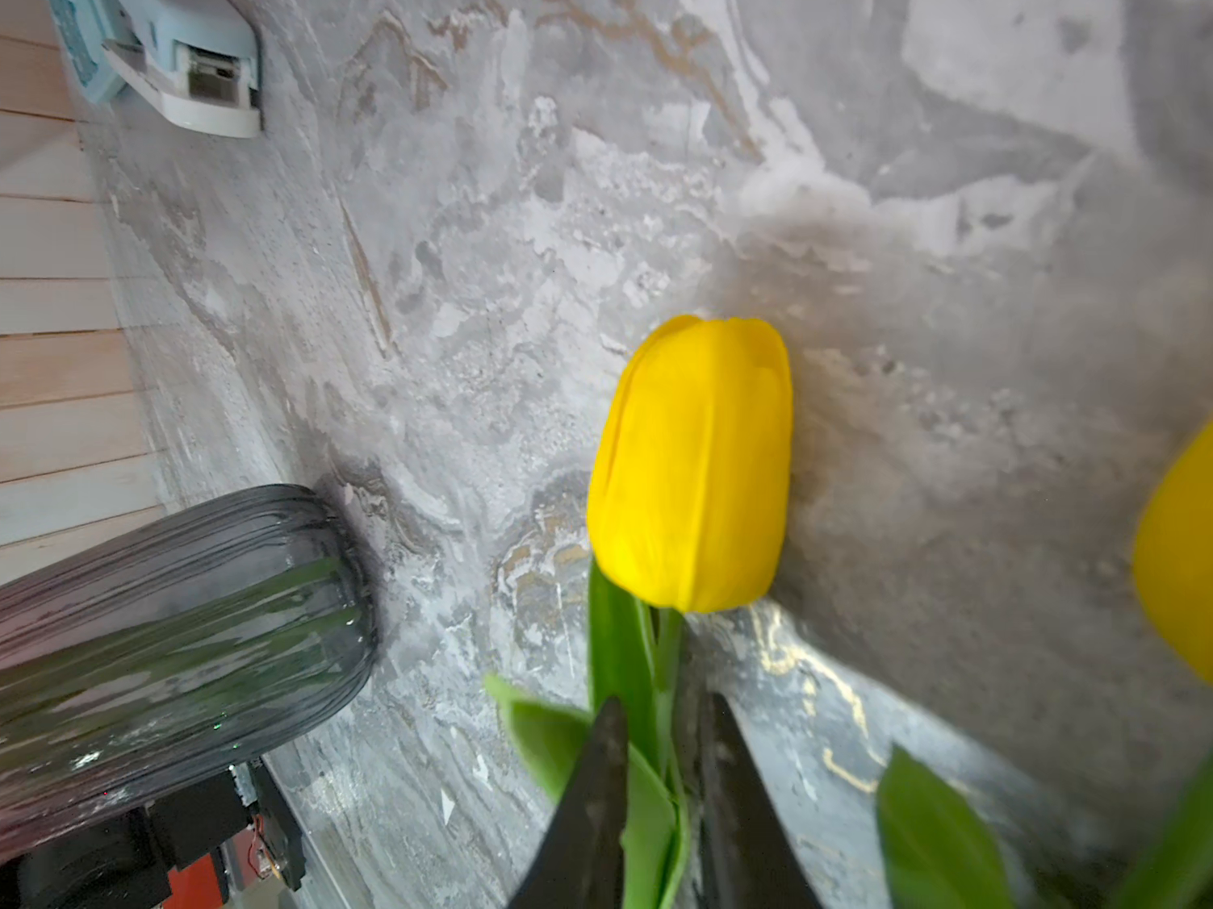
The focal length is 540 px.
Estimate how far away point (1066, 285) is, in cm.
6.8
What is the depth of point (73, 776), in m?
0.174
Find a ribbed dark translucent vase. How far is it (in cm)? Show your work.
Location: (162, 655)
Opposite edges: (70, 558), (167, 790)
Size in pixels = sqrt((167 - 70)^2 + (790 - 558)^2) = 251 px
Real size: about 8.5 cm
Depth = focal length * real size / size in pixels = 540 * 8.5 / 251 = 18.3 cm
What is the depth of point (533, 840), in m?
0.188
